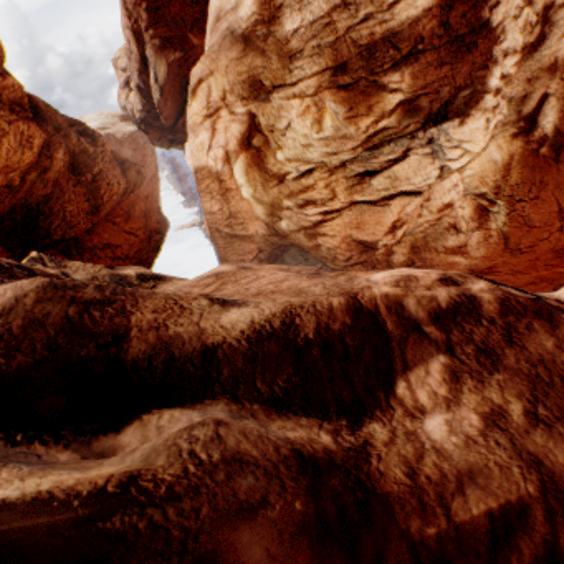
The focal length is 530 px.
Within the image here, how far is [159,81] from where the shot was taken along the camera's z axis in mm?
46496

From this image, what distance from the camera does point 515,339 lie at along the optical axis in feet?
20.4

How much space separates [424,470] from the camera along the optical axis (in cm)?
457

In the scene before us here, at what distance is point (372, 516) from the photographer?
4087mm

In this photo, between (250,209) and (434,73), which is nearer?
(434,73)

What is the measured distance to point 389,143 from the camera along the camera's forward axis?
2443cm

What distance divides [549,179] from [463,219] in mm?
3596

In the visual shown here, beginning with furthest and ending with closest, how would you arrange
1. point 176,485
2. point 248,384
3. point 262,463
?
1. point 248,384
2. point 262,463
3. point 176,485

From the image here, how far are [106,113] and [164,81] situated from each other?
9.74 metres

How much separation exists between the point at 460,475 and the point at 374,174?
2101cm

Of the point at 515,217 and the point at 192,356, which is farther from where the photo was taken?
the point at 515,217

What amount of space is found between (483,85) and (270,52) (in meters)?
9.97

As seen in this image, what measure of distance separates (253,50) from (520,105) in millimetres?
12618

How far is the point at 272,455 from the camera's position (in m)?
4.19

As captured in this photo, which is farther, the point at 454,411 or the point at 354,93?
the point at 354,93

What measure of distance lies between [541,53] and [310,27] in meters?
9.87

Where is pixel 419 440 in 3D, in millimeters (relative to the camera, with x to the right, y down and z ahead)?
(1285, 1498, 4923)

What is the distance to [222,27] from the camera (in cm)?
2909

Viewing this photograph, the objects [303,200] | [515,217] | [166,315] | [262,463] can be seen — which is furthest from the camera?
[303,200]

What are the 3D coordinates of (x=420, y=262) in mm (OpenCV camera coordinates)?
(6334, -856, 24371)

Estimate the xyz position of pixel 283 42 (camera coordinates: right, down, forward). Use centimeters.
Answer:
(6, -1130, 2565)

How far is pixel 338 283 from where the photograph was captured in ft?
22.4

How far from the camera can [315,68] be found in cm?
2496
